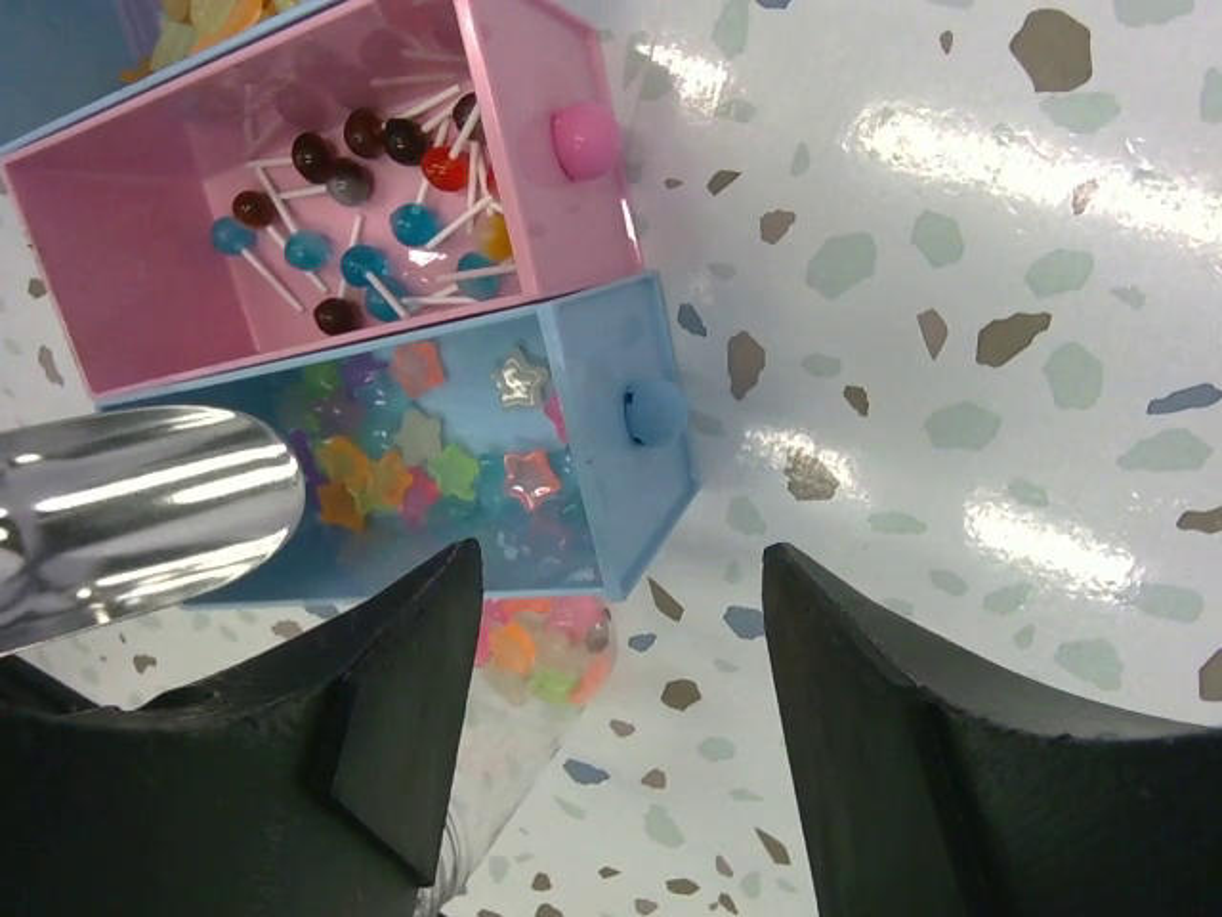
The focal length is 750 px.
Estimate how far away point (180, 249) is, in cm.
26.6
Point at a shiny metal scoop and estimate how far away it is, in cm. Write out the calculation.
Pixel: (134, 511)
Edges: (123, 411), (159, 607)
Size in pixels = √((159 - 123)² + (607 - 411)²) = 199 px
True size ≈ 6.0 cm
Depth = focal length × true size / size in pixels = 750 × 6.0 / 199 = 22.6 cm
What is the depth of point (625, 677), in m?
0.283
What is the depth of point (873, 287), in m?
0.214
